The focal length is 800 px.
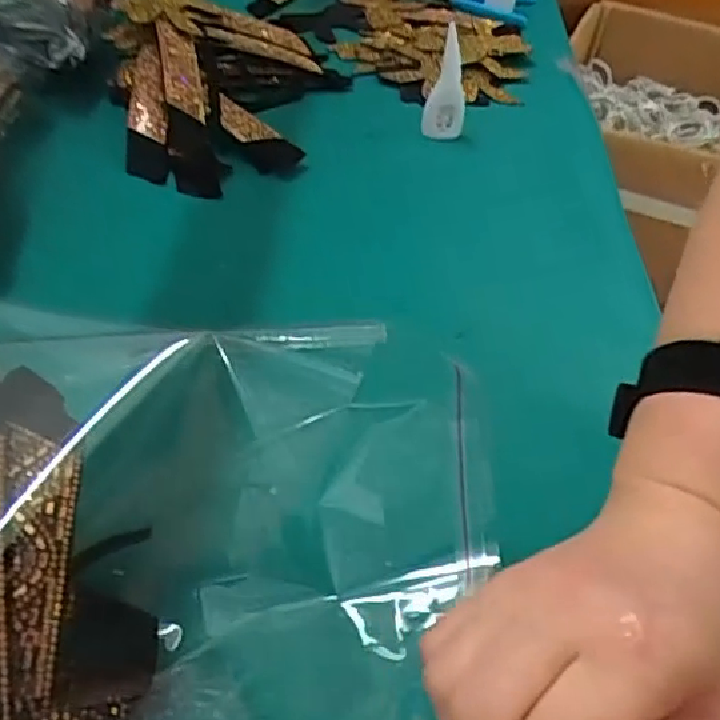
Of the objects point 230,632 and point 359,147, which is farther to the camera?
point 359,147

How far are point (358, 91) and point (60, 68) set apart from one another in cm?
24.0

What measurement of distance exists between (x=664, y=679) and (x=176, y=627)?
0.196 m

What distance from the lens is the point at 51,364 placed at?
299 millimetres

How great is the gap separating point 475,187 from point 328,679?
446mm

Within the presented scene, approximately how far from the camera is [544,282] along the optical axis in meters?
0.687

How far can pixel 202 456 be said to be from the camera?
0.340 meters

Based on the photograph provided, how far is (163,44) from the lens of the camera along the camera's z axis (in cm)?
61.1

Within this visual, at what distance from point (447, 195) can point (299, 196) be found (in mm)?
127

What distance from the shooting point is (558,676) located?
0.214 meters

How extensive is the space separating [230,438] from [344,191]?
31.4cm

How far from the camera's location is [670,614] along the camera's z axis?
8.57 inches

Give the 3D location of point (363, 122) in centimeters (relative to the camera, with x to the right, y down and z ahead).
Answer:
(0.3, -19.8, 65.8)

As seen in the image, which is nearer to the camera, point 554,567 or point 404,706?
point 554,567

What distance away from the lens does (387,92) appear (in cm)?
69.2

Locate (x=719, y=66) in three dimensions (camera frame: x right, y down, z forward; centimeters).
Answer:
(56.9, -46.6, 124.7)

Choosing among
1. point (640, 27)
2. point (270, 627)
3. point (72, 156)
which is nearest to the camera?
point (270, 627)

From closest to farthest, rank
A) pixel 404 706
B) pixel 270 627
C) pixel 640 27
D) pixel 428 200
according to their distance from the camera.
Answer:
pixel 404 706, pixel 270 627, pixel 428 200, pixel 640 27

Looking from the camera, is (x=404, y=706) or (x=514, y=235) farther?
(x=514, y=235)

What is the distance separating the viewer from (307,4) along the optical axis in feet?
2.541

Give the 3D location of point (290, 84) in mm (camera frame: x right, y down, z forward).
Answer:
(-59, -233, 668)

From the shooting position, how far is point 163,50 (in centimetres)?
60.6

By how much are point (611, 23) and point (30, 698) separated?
114.8 cm
